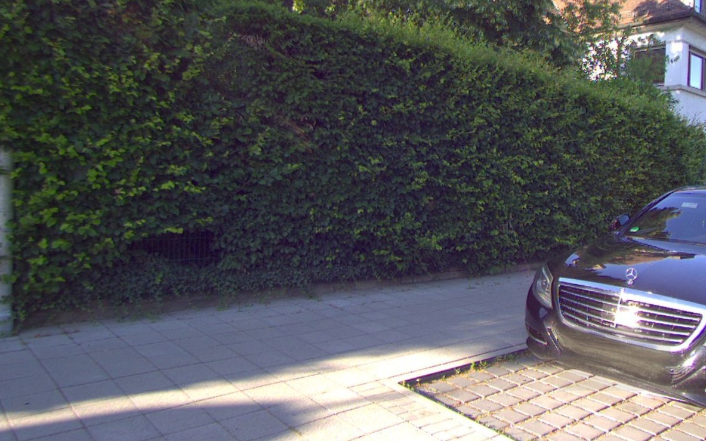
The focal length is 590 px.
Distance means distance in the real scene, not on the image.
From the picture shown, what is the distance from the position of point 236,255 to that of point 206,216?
561mm

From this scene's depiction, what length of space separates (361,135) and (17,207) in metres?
3.31

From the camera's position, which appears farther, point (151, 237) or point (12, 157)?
point (151, 237)

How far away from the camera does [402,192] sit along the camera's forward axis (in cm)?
701

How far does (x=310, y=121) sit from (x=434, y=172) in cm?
188

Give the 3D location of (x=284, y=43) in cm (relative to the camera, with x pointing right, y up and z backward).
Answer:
(-68, 171, -593)

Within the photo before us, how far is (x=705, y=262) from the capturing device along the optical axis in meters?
3.86

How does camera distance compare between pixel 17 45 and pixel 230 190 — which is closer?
pixel 17 45

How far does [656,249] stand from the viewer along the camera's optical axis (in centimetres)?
414

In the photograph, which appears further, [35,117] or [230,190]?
[230,190]

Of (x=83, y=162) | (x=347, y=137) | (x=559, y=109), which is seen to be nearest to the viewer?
(x=83, y=162)

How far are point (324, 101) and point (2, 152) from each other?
287 cm

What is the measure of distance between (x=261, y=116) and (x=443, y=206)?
2.67 metres

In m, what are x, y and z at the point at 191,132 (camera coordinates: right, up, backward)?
(-1.46, 0.78, -5.50)

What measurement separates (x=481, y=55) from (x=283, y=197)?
124 inches

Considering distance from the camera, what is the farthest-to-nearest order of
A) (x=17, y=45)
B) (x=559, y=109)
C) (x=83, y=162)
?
(x=559, y=109) → (x=83, y=162) → (x=17, y=45)

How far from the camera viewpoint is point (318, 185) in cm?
636

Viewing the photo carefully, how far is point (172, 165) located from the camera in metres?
5.39

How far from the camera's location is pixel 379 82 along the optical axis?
6.58 metres

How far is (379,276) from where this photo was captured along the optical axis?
285 inches

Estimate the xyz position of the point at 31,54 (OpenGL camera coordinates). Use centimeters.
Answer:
(-246, 124, -470)

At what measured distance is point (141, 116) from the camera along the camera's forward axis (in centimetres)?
518

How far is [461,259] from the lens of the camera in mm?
8066
